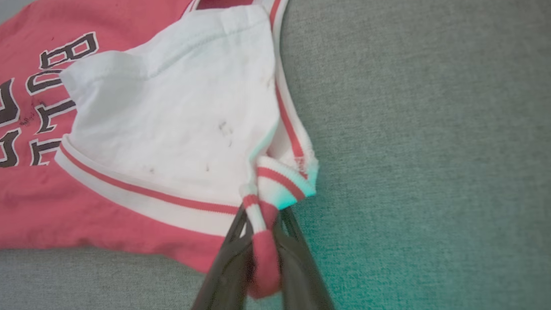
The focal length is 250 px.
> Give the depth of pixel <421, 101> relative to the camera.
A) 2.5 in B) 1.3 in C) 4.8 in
C
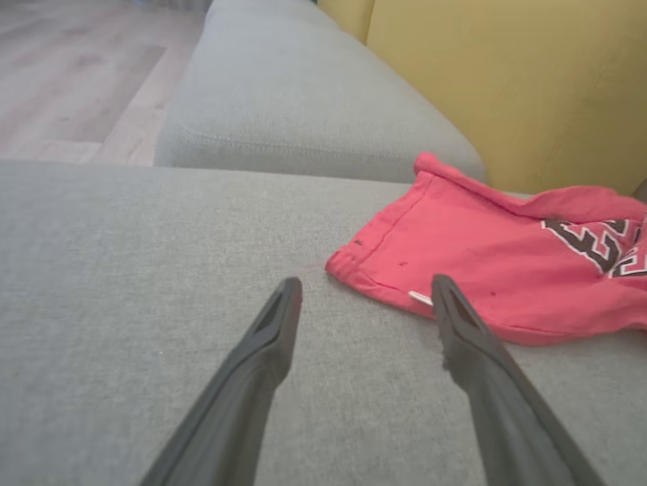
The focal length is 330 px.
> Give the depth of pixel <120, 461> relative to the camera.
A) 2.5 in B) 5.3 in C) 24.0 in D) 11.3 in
B
